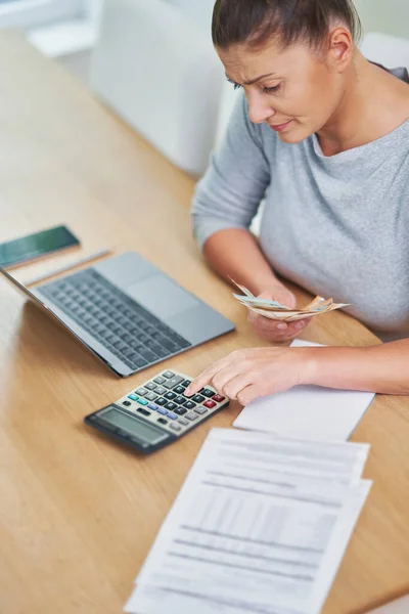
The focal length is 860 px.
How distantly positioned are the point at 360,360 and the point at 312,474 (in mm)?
225

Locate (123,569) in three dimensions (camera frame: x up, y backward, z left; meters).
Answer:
(-0.31, -1.02, 0.10)

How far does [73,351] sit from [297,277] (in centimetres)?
43

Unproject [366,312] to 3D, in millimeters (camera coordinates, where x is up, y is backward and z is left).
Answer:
(-10, -1491, -281)

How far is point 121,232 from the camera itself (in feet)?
5.55

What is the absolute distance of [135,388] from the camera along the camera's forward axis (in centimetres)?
130

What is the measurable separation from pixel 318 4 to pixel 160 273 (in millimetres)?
556

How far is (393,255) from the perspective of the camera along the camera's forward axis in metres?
1.42

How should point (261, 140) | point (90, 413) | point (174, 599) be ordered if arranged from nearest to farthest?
point (174, 599) < point (90, 413) < point (261, 140)

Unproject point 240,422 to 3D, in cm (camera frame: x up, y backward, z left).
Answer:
(-16, -122, -5)

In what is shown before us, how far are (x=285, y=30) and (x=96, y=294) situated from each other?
560mm

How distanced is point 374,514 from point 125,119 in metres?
1.34

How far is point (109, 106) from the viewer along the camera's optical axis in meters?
2.21

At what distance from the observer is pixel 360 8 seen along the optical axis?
191cm

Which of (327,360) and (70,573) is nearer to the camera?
(70,573)

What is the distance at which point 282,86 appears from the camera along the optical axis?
1.29m

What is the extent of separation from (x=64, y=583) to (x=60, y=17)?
2.70 metres

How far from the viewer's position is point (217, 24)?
1.28 metres

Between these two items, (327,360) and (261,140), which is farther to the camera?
(261,140)

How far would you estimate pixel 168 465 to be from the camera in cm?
117

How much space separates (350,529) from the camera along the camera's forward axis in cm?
105

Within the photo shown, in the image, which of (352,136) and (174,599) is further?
(352,136)

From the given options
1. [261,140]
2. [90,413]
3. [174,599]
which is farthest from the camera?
[261,140]
